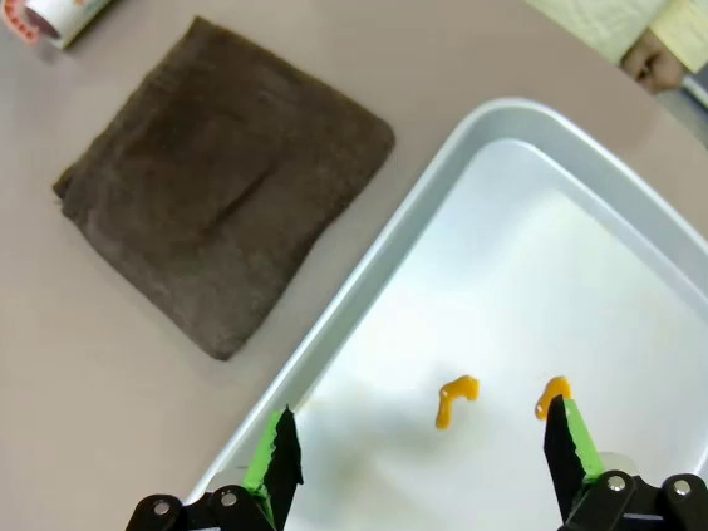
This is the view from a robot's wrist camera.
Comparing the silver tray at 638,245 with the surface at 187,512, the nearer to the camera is the surface at 187,512.
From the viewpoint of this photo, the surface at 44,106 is 266 millimeters away.
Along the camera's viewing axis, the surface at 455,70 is 277 millimeters out.
